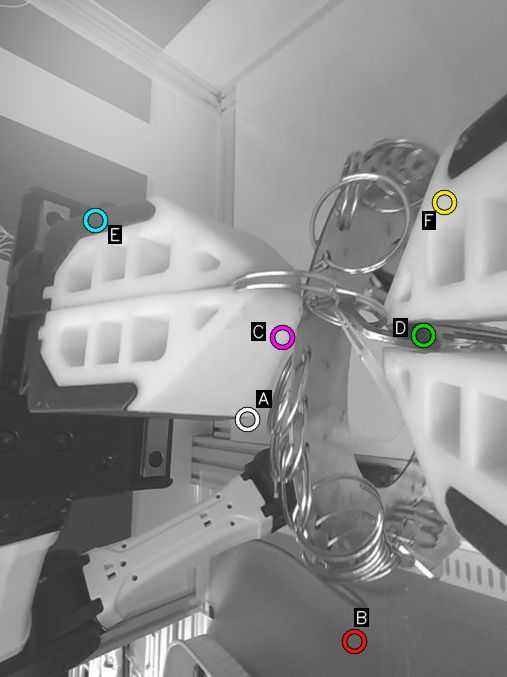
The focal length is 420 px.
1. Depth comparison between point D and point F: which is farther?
Point D
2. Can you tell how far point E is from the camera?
10.5 cm
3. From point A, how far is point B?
34.1 cm
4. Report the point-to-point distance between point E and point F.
8.1 cm
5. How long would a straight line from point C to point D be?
3.0 cm
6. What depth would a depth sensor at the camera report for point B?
53.0 cm
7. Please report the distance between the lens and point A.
71.0 cm
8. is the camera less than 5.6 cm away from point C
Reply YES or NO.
NO
